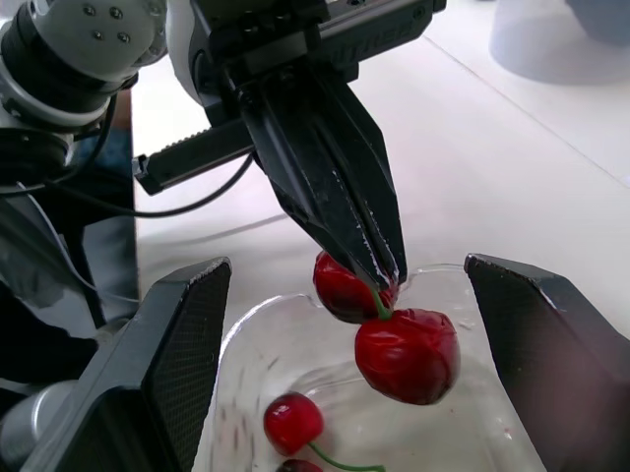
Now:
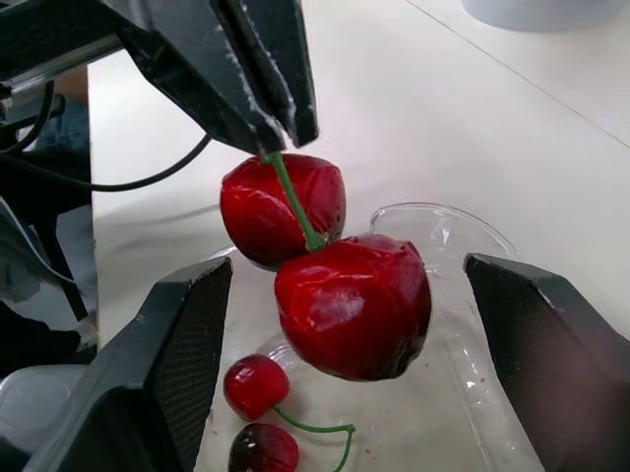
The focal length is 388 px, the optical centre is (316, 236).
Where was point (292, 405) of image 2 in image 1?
[326, 442]
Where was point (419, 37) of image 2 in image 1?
[447, 83]
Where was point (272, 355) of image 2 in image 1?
[309, 393]
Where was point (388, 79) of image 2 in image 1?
[417, 123]
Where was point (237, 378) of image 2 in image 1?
[276, 414]
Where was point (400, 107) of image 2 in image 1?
[428, 153]
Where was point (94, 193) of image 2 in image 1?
[137, 219]
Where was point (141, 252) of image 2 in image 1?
hidden
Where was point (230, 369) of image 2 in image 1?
[270, 405]
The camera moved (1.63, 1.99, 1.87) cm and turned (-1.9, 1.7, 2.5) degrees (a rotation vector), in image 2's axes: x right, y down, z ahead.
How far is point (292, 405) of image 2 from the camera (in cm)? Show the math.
Match in image 1: (326, 442)
Lens distortion: small
Corrected for the turn = (326, 442) rotated by (1.9, -1.7, -2.5) degrees = (323, 425)
Shift in x = 323 − 292 = 31 px
Pixels from centre = 323 − 316 = 7 px
Depth = (focal length × move right − pixels from centre × move ahead) ÷ shift = (388 × 1.63 − 7 × 1.87) ÷ 31 = (632.44 − 13.09) ÷ 31 = 619.35 ÷ 31 = 20.0 cm
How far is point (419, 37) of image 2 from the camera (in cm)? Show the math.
Match in image 1: (447, 83)
Lens distortion: small
Corrected for the turn = (447, 83) rotated by (1.9, -1.7, -2.5) degrees = (429, 64)
Shift in y = 64 − 37 = 27 px
Pixels from centre = 64 − 236 = -172 px
Depth = (focal length × move down − pixels from centre × move ahead) ÷ shift = (388 × 1.99 − (-172) × 1.87) ÷ 27 = (772.12 − (-321.64)) ÷ 27 = 1093.76 ÷ 27 = 40.5 cm
